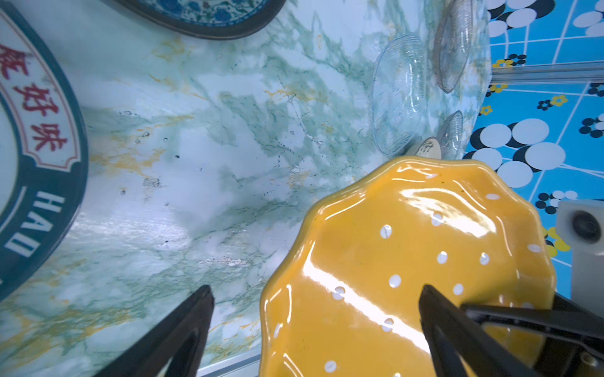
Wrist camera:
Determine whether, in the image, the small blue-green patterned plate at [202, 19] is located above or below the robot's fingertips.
above

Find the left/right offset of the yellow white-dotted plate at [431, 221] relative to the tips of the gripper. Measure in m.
right by 0.076

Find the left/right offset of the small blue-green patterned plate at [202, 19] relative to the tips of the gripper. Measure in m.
left by 0.071

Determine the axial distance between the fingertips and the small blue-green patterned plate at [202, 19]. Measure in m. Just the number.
0.103

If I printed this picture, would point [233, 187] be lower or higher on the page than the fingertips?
higher

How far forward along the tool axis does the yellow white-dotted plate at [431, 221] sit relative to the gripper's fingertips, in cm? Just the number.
4.6

